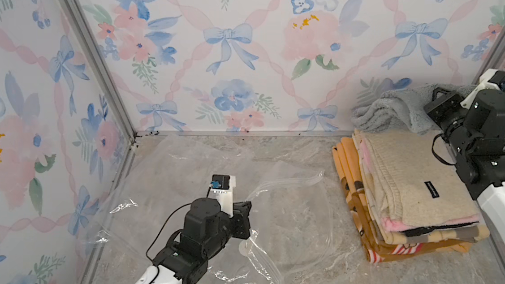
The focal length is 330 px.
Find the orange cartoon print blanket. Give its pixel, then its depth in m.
(358, 205), 1.004 m
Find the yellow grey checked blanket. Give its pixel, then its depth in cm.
(456, 236), 87.5 cm
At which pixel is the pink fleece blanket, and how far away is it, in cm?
(377, 201), 87.6 cm
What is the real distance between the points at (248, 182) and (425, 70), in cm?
67.3
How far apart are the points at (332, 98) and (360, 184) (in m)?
0.327
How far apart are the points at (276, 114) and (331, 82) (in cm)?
23.0
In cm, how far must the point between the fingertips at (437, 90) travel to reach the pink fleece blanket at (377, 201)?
30.6
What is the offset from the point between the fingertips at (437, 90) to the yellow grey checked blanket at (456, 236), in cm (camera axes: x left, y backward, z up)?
-11.6, -13.6, -35.0
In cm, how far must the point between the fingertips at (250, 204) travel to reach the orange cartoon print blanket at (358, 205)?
36.2
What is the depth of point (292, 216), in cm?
102.0
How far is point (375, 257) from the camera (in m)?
0.909
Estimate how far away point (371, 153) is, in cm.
94.9
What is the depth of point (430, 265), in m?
0.924
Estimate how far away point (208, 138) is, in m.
1.221
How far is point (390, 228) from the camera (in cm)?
85.6
